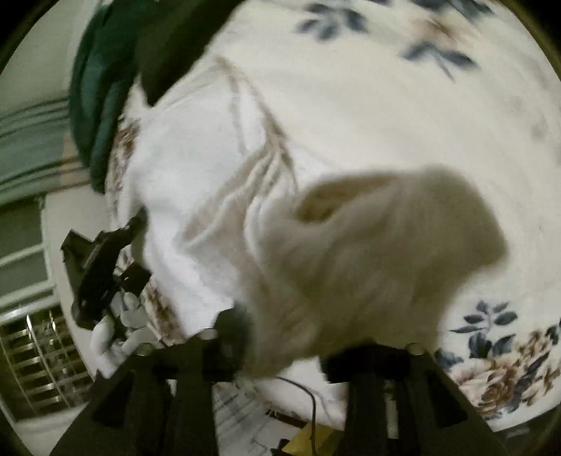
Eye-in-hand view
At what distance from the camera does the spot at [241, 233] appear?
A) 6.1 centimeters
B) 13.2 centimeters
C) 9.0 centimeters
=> B
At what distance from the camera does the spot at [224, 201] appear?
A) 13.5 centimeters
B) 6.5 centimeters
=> A
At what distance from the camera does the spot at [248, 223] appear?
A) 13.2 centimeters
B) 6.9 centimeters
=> A
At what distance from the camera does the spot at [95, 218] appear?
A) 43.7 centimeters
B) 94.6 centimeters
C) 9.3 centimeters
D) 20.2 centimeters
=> B
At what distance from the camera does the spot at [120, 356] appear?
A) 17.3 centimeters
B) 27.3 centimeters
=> A
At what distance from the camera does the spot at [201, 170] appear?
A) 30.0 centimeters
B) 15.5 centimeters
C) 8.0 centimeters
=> B
